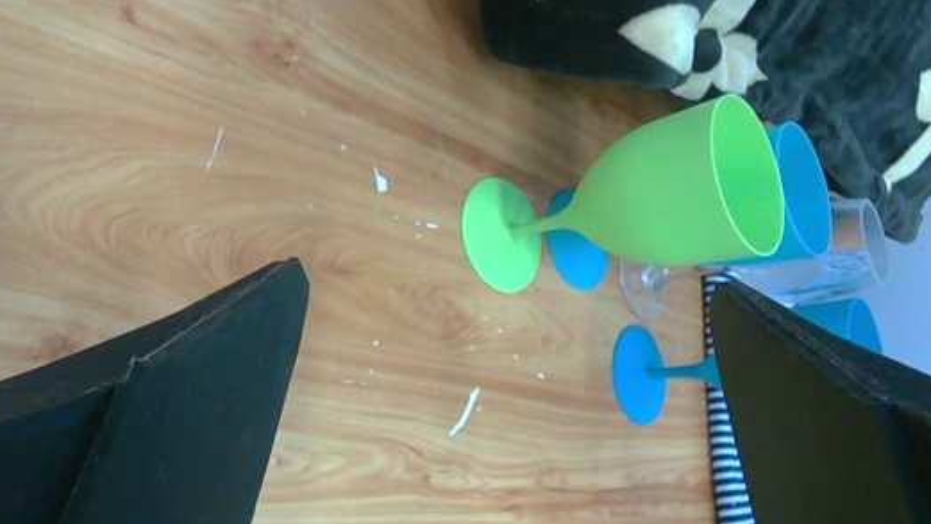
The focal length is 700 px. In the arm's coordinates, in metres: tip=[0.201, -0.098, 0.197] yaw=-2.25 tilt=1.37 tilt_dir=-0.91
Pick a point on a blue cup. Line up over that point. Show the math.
Blue cup: pixel (849, 317)
Going straight down, the gripper lands at: (136, 370)
Error right in the picture ≈ 0.353 m
Error up in the picture ≈ 0.066 m
Picture right, in the arm's axes = (cos(yaw), sin(yaw)) = (cos(-2.25), sin(-2.25)) = (-0.628, -0.778)
Picture up, in the arm's axes = (-sin(yaw), cos(yaw)) = (0.778, -0.628)
Move = error right × picture right + error up × picture up = 0.353 × (-0.628, -0.778) + 0.066 × (0.778, -0.628) = (-0.170, -0.316) m
Goal = tip + move = (0.201, -0.098) + (-0.170, -0.316) = (0.031, -0.414) m
Length of the move = √((-0.170)² + (-0.316)²) = 0.359 m
Lined up already (within 0.02 m)? 0.359 ≥ 0.02, so no
